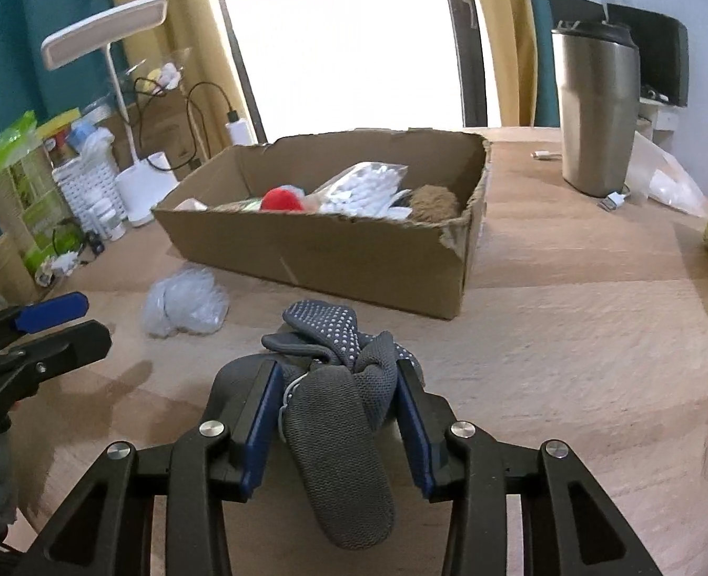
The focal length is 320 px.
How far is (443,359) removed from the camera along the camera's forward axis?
16.3 cm

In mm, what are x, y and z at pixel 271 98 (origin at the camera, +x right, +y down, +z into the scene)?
(-318, -753, 1101)

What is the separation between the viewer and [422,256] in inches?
5.85

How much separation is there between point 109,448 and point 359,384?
0.079 m

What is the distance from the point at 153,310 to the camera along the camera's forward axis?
0.197 meters

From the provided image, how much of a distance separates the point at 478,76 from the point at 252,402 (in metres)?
1.312

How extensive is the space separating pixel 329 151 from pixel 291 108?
1084 millimetres

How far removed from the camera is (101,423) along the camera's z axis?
0.159 m

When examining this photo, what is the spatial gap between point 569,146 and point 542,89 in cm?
78.2

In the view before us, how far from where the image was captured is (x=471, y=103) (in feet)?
3.460

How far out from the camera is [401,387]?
0.102 metres

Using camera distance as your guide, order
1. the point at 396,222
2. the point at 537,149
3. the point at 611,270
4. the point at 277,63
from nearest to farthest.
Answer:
the point at 396,222 → the point at 611,270 → the point at 537,149 → the point at 277,63

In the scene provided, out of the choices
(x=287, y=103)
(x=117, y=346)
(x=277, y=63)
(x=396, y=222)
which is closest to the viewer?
(x=396, y=222)

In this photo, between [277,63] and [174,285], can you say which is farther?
[277,63]

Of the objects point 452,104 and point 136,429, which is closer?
point 136,429

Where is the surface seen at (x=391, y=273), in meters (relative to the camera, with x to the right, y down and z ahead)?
(0.020, -0.008, 0.169)

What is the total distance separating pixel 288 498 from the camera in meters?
0.121

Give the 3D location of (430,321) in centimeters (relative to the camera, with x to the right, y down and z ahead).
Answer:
(4.4, 2.0, 18.3)

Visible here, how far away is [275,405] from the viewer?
0.332 feet

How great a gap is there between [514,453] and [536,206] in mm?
241

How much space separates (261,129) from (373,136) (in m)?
0.617

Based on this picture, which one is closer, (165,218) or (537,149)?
(165,218)

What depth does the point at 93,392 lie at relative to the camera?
0.592 feet
